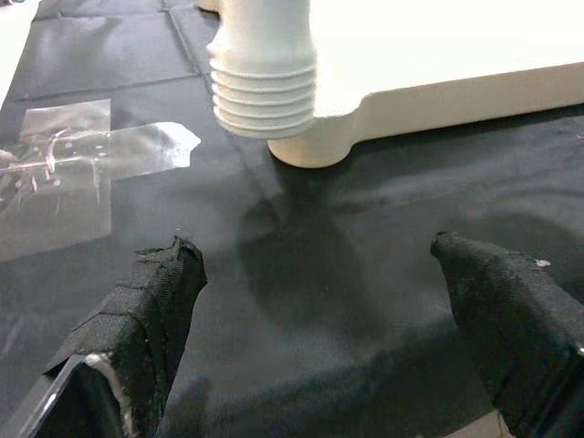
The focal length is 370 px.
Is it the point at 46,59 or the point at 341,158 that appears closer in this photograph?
the point at 341,158

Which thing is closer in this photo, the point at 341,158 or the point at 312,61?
the point at 312,61

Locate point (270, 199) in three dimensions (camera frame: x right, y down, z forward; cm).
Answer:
(-1.4, -1.0, 19.6)

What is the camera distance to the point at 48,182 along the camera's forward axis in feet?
0.645

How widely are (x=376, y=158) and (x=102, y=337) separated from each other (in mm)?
190

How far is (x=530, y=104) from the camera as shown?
9.97 inches

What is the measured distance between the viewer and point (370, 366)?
135 mm

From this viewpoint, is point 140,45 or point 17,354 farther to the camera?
point 140,45

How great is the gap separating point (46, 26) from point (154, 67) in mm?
161

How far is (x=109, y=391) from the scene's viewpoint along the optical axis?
0.060m

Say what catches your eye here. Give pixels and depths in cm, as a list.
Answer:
- corner socket (318, 146): 20.2 cm

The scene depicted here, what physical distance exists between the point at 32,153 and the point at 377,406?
0.745 feet

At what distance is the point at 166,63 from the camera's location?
316mm

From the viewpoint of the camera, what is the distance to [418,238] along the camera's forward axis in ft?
0.587

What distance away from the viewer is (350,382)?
13.1cm

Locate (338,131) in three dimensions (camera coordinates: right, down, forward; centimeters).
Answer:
(2.2, -4.6, 19.8)

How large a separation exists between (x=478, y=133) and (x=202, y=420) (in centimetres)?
23.4

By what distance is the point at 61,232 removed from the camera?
17.2 centimetres
